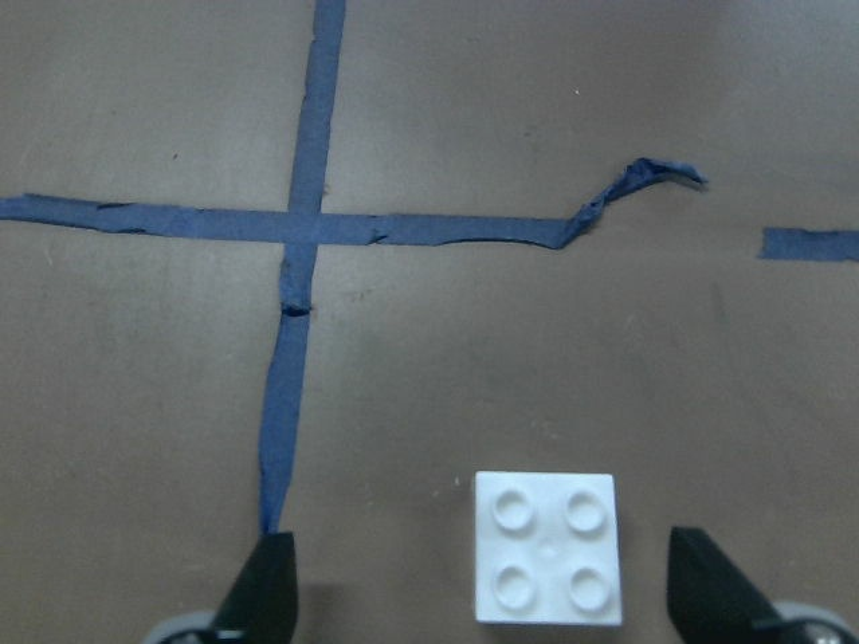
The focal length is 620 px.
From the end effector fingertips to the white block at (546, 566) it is 25 mm.
